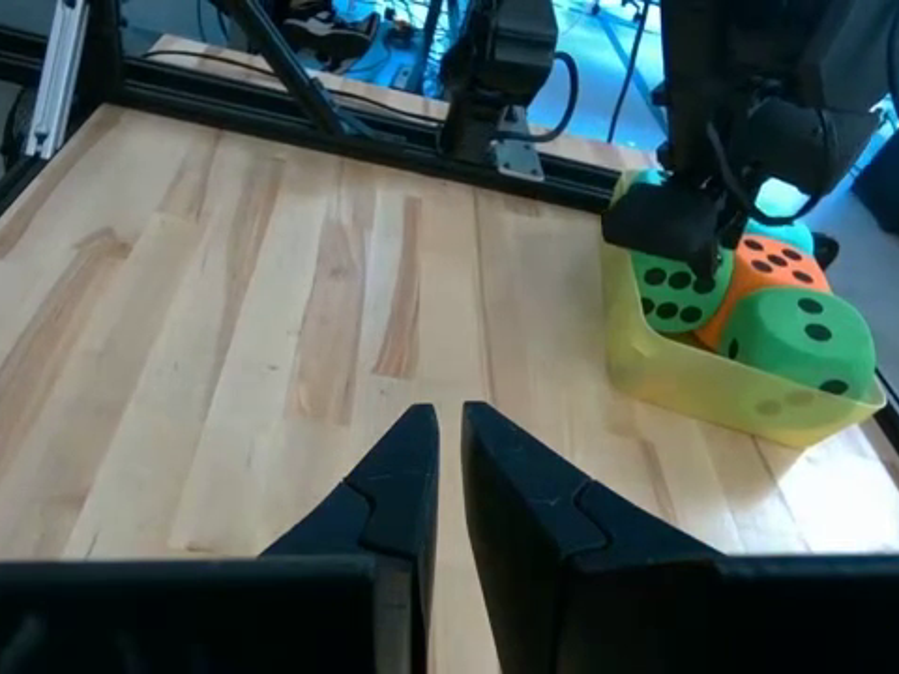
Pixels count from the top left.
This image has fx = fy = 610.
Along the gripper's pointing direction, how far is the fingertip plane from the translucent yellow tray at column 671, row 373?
about 0.319 metres

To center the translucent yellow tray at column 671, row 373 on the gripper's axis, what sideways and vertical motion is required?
right 0.189 metres, then down 0.131 metres

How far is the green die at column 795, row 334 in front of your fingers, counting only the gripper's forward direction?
about 0.304 metres

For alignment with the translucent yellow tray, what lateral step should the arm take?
right 0.189 metres

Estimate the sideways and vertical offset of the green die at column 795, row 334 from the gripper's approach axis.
right 0.265 metres, then down 0.094 metres

